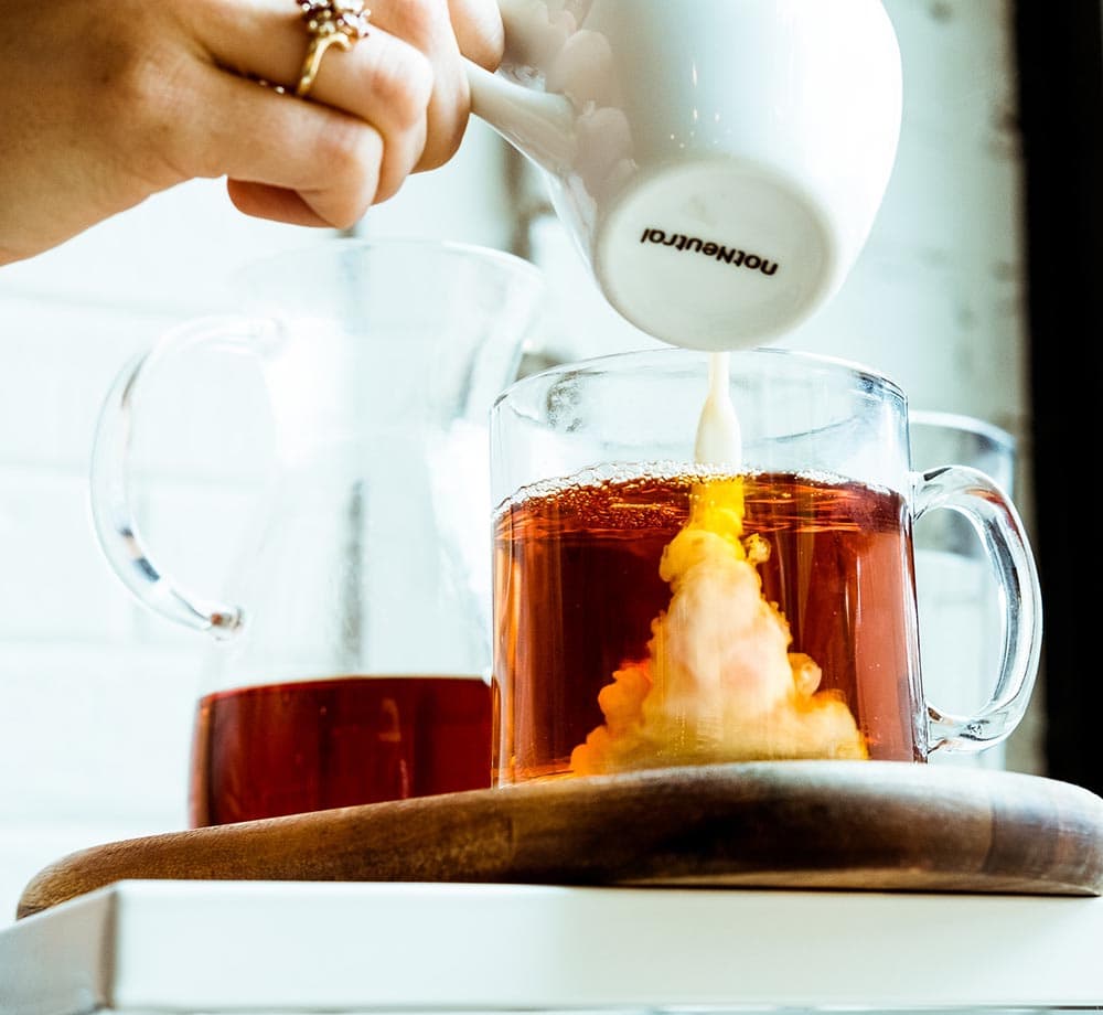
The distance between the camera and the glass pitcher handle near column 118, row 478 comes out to 58.7cm.
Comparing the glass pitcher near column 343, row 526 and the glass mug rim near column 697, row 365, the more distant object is the glass pitcher.
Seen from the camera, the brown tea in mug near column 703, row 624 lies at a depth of 47.2cm.
